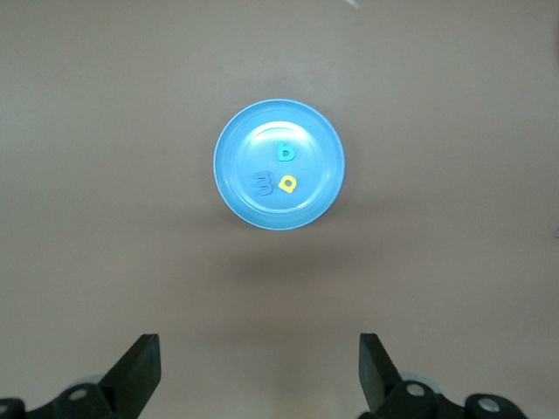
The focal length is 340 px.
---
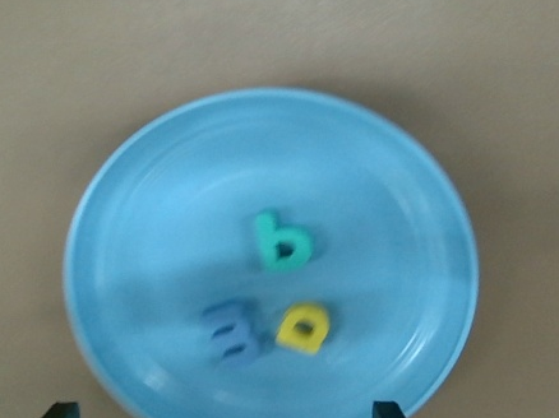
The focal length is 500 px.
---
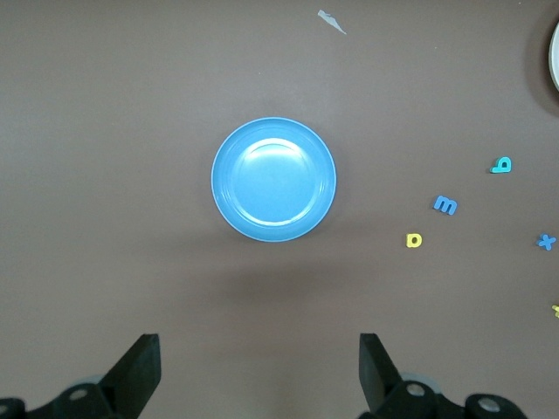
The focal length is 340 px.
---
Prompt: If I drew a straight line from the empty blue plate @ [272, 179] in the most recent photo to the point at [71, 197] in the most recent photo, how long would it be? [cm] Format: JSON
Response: {"value_cm": 33.5}

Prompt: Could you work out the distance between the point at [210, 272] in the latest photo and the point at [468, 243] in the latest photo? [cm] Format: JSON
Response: {"value_cm": 44.8}

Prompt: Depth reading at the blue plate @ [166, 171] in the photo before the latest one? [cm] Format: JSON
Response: {"value_cm": 23.3}

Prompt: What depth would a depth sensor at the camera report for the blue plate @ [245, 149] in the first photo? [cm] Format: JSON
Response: {"value_cm": 52.1}

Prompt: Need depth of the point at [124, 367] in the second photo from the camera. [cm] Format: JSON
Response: {"value_cm": 25.3}

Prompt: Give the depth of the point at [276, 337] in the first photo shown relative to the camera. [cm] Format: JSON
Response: {"value_cm": 59.1}

